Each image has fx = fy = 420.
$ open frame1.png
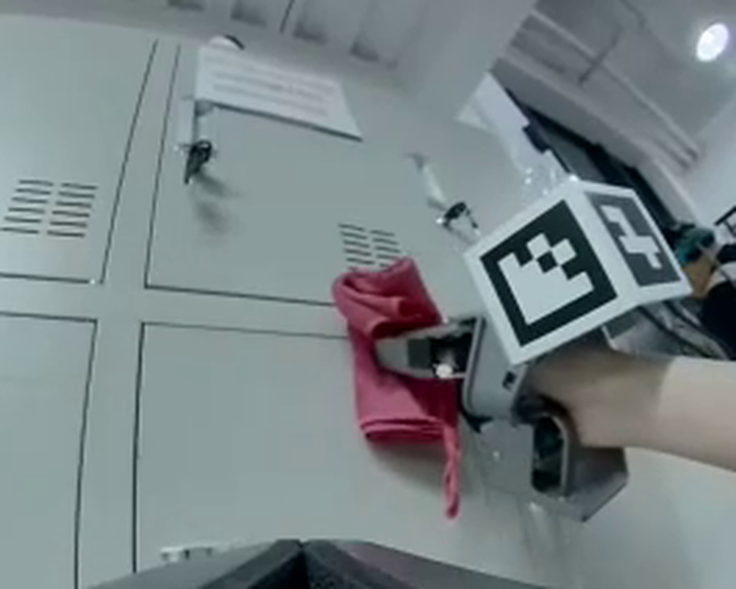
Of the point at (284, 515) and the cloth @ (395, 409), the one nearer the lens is the point at (284, 515).
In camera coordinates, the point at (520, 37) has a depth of 151 inches.
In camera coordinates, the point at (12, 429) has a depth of 7 inches.
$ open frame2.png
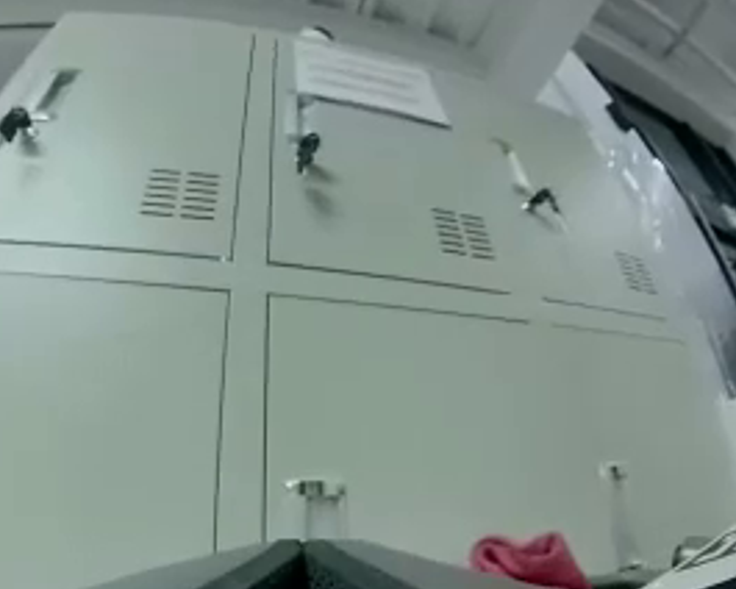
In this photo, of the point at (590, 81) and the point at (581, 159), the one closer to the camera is the point at (581, 159).
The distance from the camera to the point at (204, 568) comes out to 3 inches.
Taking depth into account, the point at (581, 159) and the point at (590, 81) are 91 inches apart.
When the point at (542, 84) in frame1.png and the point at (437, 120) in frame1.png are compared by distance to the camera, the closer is the point at (437, 120) in frame1.png.
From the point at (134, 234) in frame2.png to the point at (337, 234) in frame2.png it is 7 inches.
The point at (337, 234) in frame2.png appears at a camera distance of 15 inches.
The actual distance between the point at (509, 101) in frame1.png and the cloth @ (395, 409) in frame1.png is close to 116 inches.
